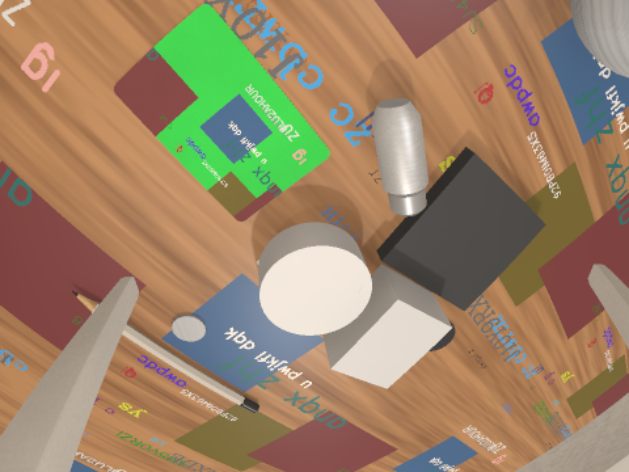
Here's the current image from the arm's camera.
The distance from the camera to the plug at <401, 155> is 166 mm.
In camera coordinates, the coin at <189, 327> has a depth of 220 mm.
As for the tile at <463, 232> and the card at <222, 114>, the farther away is the tile.
Point <236, 98> appears at a camera distance of 164 mm.
The depth of the block at <388, 331> is 203 mm.
From the lens, point <261, 317> is about 226 mm away.
The pencil at <178, 362> and the plug at <401, 155> sit about 170 mm from each other.
The camera's distance to the pencil at <178, 362> comes out to 229 mm.
